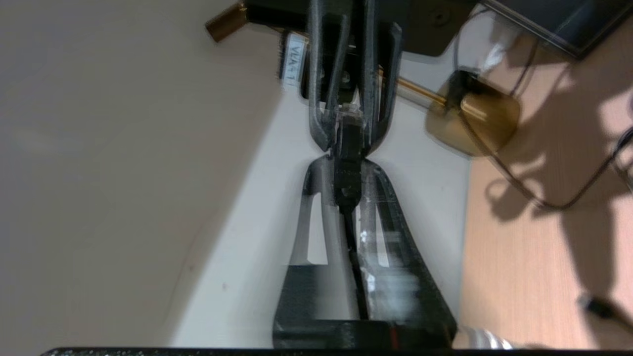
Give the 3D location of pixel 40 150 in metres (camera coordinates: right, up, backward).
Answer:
(-0.357, 0.042, -0.416)

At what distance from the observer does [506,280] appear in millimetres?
440

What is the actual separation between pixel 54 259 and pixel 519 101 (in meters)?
0.73

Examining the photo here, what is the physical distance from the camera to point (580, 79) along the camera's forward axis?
0.44 m

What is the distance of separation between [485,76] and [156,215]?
2.284 ft

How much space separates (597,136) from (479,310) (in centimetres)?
28.0

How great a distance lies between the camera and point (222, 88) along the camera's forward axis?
0.53 meters

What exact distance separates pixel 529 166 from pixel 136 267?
1.867 feet

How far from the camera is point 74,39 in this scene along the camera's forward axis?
48.4 cm

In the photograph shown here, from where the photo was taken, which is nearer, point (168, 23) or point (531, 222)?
point (531, 222)

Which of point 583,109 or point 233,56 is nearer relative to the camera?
point 583,109

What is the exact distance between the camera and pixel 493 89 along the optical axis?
1.785ft

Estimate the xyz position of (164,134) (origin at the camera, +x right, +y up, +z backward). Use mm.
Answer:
(-223, 71, -476)

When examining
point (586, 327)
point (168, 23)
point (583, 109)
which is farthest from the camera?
point (168, 23)

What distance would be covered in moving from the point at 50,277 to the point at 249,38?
0.47 meters

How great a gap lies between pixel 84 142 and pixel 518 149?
65.0 cm

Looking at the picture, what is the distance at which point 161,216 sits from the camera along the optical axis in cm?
43.5

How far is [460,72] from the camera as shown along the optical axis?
56.4 centimetres

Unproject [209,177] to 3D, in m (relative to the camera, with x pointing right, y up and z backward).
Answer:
(-0.155, 0.007, -0.473)

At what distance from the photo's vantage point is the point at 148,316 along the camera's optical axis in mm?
391

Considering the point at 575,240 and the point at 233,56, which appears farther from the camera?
the point at 233,56

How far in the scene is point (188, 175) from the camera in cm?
46.5

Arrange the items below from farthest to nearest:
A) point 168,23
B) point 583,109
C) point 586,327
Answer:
1. point 168,23
2. point 583,109
3. point 586,327
